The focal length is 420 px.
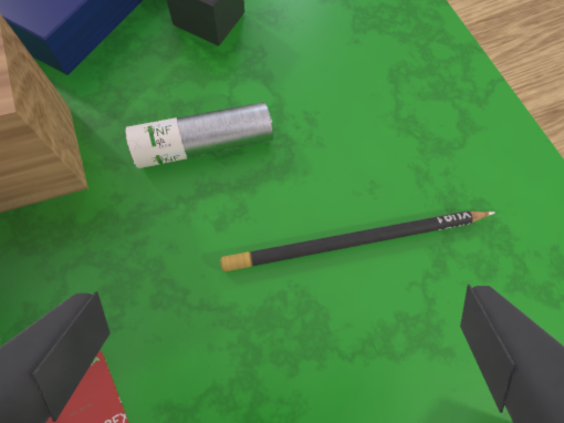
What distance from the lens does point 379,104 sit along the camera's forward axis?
0.807ft

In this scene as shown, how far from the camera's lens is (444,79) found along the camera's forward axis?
0.255 metres

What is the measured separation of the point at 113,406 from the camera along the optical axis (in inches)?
7.23

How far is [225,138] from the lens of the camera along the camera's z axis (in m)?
0.215

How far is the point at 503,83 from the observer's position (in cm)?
25.5

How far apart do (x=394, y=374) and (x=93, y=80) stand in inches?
8.76

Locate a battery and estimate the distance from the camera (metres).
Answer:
(199, 134), 0.212 metres

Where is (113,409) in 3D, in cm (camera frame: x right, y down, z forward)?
(-7.0, 8.3, 18.3)

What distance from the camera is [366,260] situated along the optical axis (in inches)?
8.29

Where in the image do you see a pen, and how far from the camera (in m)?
(350,239), 0.207 m

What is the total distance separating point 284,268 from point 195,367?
0.196ft

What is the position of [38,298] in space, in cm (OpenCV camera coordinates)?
(-10.9, 3.9, 20.0)

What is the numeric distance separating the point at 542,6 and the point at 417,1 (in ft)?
4.451

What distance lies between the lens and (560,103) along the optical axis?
1.146 metres

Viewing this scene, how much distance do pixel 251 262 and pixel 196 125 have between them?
0.239 ft

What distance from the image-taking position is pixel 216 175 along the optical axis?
22.5cm
